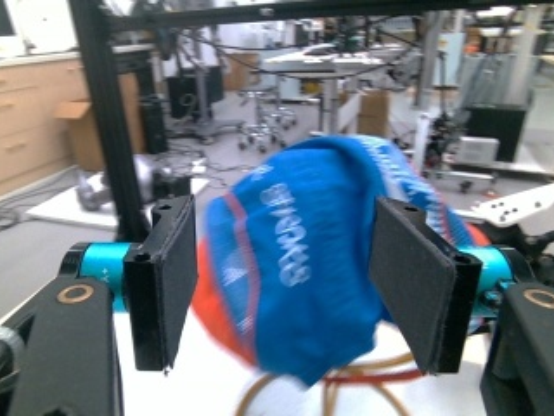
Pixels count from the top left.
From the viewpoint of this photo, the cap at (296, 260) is 0.18 m away.
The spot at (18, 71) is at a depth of 2.45 m.
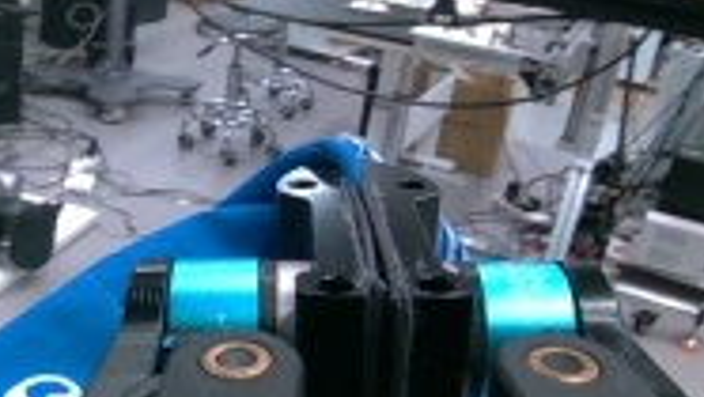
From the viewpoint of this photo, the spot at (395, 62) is 2.20 m away.
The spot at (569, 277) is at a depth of 0.09 m.
